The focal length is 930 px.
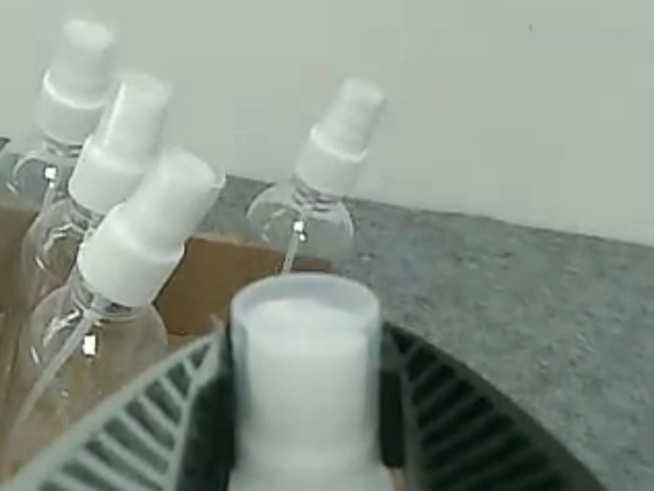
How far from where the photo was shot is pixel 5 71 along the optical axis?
0.567 meters

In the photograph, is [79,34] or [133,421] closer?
[133,421]

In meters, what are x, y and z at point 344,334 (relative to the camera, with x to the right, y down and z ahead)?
(0.002, 0.011, 0.121)

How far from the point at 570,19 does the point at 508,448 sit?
0.572 meters

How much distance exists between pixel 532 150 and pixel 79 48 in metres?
0.416

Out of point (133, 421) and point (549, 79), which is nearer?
point (133, 421)

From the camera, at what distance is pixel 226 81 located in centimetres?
60.1

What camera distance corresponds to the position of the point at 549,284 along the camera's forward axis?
648mm

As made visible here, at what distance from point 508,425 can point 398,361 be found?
23 mm

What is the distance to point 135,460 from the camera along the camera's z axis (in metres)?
0.101

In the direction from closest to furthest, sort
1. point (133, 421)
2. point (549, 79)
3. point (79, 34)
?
point (133, 421), point (79, 34), point (549, 79)

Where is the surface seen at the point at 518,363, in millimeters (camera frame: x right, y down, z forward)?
(117, 72, 571)

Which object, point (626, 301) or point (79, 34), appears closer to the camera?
point (79, 34)

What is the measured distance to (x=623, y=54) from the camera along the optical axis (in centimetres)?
64.8

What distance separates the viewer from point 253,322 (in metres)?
0.124

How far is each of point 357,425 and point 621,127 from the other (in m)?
0.612

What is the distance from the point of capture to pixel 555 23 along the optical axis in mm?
622

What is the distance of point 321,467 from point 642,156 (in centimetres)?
63.9

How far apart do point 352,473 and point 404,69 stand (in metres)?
0.513

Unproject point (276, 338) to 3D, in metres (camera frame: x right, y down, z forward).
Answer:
(-0.006, 0.012, 0.121)

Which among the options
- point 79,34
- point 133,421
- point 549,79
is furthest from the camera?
point 549,79

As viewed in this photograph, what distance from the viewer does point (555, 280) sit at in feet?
2.155

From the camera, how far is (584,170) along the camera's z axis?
2.316 feet
